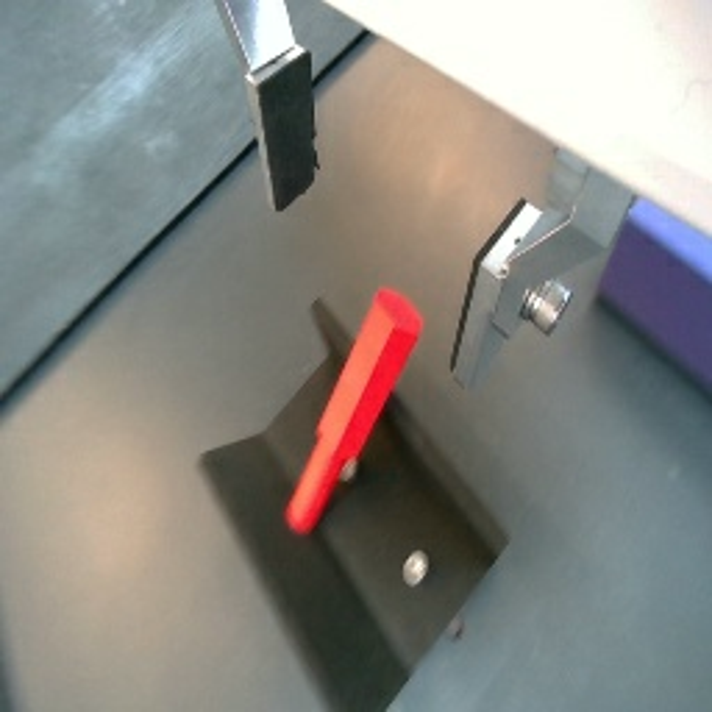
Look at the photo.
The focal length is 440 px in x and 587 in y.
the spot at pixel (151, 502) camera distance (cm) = 25.3
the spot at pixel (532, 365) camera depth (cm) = 23.5
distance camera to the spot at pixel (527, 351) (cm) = 23.9
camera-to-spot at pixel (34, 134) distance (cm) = 28.1
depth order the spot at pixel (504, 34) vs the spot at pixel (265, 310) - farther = spot at pixel (265, 310)
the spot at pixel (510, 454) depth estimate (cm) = 22.3
